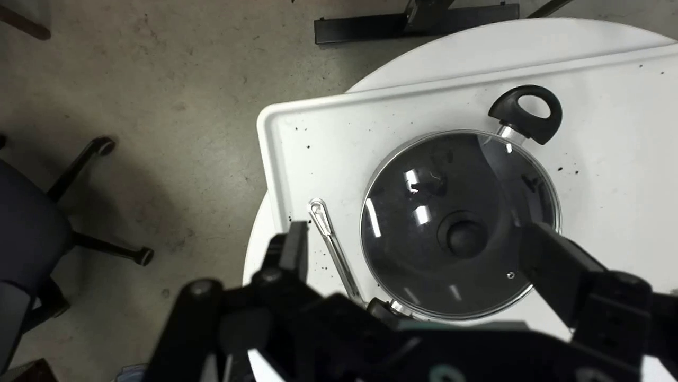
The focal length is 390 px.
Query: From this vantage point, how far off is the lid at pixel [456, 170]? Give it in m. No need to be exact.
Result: 0.52 meters
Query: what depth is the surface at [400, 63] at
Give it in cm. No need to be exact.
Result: 58 centimeters
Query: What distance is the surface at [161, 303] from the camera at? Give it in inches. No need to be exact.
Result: 65 inches
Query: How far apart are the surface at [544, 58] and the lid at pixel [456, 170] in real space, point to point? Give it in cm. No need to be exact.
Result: 22 centimeters
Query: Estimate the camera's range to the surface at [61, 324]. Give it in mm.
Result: 1699 millimeters
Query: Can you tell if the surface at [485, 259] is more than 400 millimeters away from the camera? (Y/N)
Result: Y
